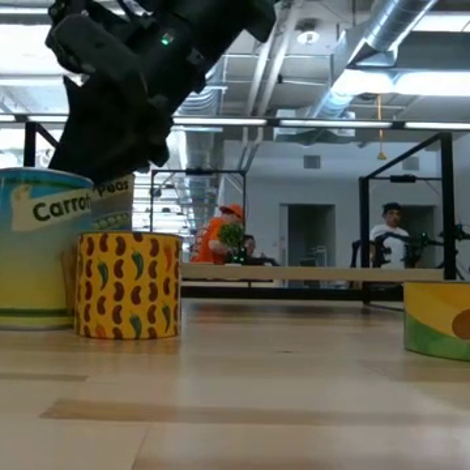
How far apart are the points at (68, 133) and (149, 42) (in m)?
0.088
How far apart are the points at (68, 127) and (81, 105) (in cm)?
1.8
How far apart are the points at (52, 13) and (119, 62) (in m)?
0.099
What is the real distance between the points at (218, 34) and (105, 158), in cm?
12.5
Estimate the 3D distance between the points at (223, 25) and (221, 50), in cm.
1.8
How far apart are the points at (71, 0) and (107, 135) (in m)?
0.097
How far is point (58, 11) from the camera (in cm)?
29.1
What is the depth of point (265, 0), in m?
0.319
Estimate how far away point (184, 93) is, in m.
0.322
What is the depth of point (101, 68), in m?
0.233
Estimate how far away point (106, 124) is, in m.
0.294
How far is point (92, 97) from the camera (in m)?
0.273
